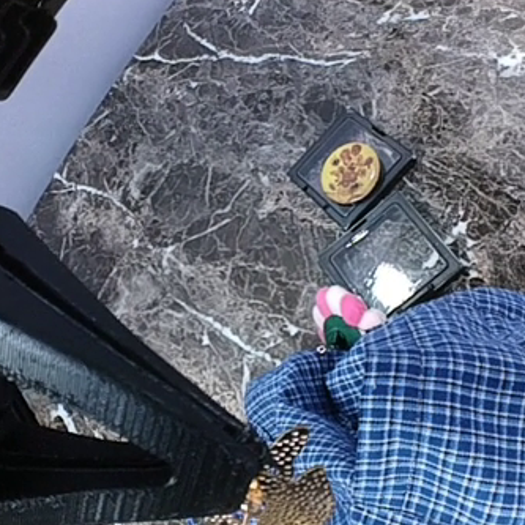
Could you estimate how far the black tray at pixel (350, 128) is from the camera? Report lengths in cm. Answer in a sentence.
The black tray at pixel (350, 128) is at a depth of 36.7 cm.
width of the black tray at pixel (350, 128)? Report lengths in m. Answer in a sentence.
The real width of the black tray at pixel (350, 128) is roughly 0.067 m.
